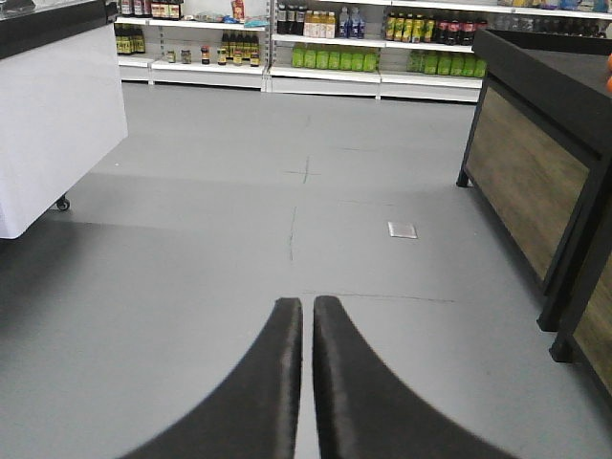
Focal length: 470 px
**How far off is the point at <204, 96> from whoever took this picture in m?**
~3.68 meters

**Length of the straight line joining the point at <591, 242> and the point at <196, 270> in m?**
~1.26 meters

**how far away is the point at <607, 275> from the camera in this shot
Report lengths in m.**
~1.20 meters

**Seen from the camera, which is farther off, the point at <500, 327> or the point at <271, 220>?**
The point at <271, 220>

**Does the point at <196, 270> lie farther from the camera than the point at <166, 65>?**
No

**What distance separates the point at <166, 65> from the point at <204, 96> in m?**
~0.48 meters

